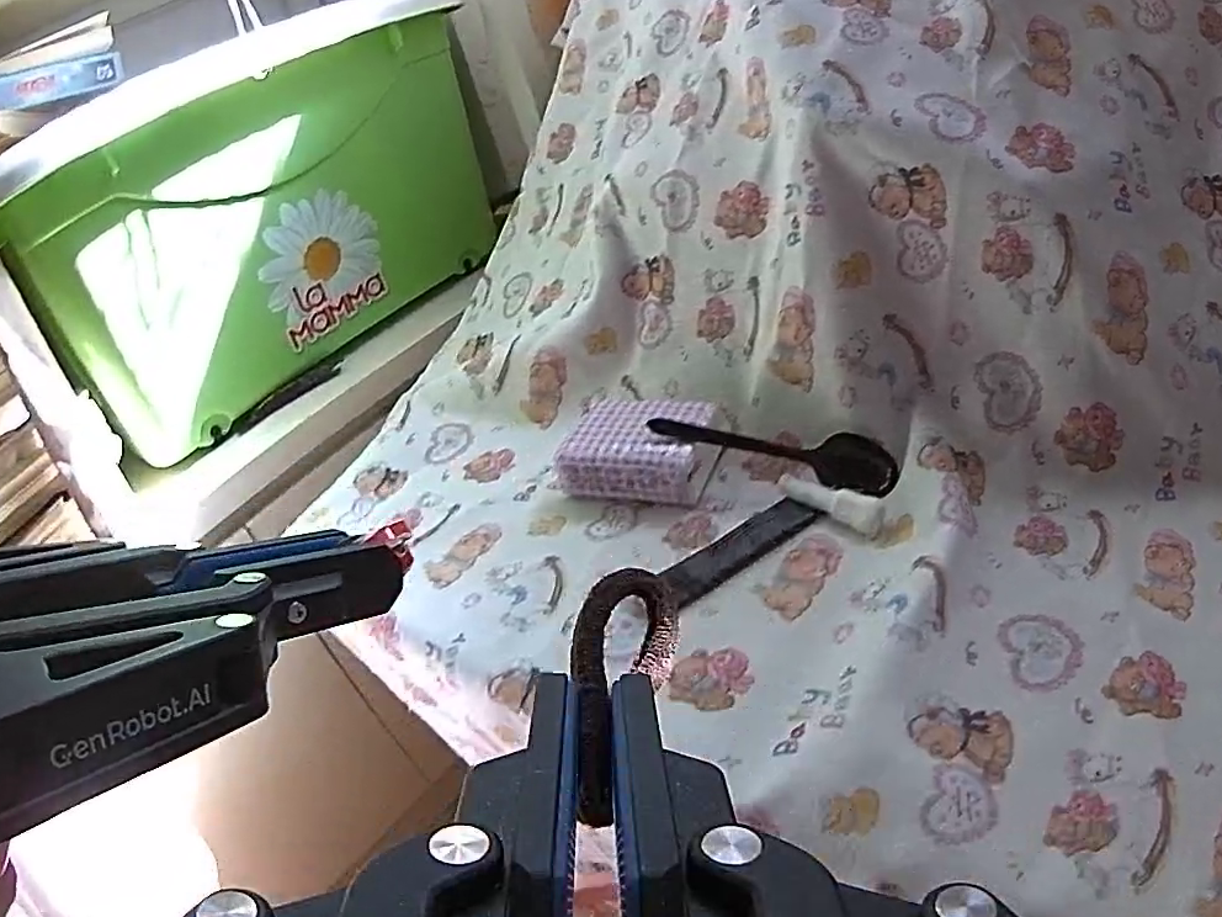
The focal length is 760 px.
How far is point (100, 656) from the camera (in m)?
0.11
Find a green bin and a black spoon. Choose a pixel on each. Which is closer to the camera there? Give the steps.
Green bin: at (267, 195), depth ≈ 50.2 cm
Black spoon: at (855, 462), depth ≈ 32.3 cm
Compare the depths: 32.3 < 50.2
Answer: black spoon
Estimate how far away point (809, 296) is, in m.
0.33
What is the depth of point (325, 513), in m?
0.45
